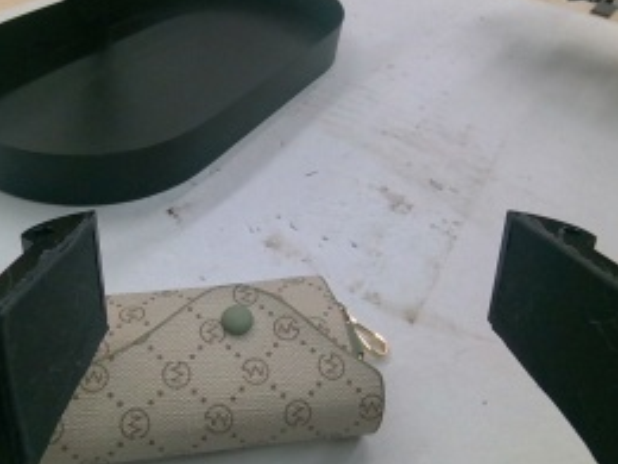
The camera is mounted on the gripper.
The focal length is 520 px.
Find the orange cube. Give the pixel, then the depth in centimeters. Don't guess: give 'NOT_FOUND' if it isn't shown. NOT_FOUND
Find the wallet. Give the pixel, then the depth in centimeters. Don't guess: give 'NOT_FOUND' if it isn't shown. [224, 372], 15.7 cm
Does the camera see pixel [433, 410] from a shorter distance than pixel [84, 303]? No
